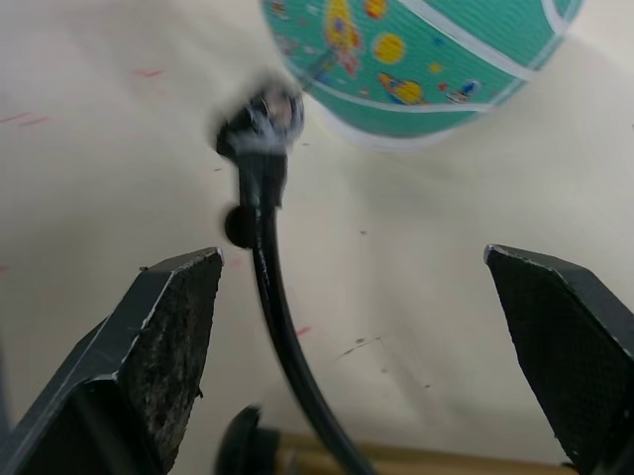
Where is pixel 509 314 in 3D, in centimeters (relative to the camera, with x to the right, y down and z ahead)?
(4.5, 1.8, 9.0)

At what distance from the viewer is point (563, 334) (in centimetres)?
7.0

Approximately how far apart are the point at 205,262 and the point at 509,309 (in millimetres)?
71

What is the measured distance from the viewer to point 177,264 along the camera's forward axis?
0.080m

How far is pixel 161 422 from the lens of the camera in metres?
0.065

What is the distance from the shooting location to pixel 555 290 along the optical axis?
0.236 feet

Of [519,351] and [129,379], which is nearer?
[129,379]

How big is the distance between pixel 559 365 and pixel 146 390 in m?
0.072

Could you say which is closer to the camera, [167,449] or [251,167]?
[167,449]

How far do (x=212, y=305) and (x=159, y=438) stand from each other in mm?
33

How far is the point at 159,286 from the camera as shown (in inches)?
2.71

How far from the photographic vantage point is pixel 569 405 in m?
0.069

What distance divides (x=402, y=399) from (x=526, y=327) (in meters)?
0.102

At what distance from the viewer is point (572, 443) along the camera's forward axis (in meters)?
0.069

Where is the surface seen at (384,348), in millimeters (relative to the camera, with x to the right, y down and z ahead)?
(31, 53, 181)

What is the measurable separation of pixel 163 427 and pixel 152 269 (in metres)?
0.028

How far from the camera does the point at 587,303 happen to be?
0.212 ft

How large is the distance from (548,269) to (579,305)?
0.40 inches

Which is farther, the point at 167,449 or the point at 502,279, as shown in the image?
the point at 502,279

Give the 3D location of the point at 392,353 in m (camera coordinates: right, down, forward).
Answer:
(0.035, 0.055, 0.179)

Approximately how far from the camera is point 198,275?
84 mm
